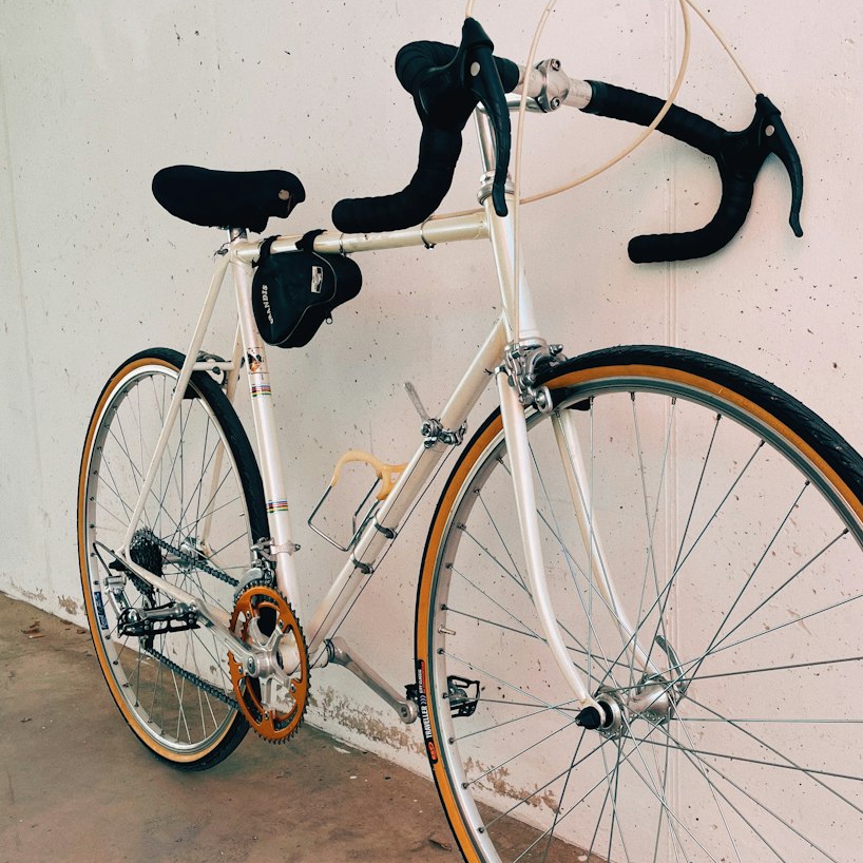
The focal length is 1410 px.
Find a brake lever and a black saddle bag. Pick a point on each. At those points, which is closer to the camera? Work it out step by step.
Brake lever: pixel (490, 100), depth ≈ 122.9 cm
Black saddle bag: pixel (300, 292), depth ≈ 159.0 cm
Compare the depths: 122.9 < 159.0
Closer: brake lever
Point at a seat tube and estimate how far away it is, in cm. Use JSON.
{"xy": [268, 439], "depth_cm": 169.2}
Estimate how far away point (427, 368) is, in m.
1.815
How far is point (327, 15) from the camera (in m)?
1.845
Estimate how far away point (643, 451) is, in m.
1.579
